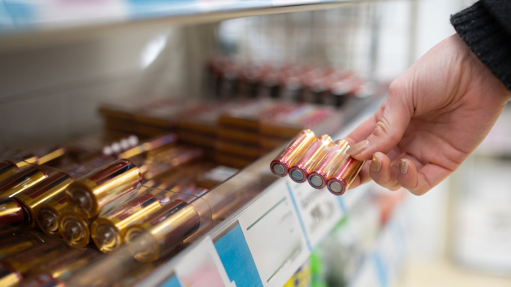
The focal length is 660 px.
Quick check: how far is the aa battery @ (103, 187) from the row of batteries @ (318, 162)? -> 5.3 in
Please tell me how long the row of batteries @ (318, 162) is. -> 2.1 in
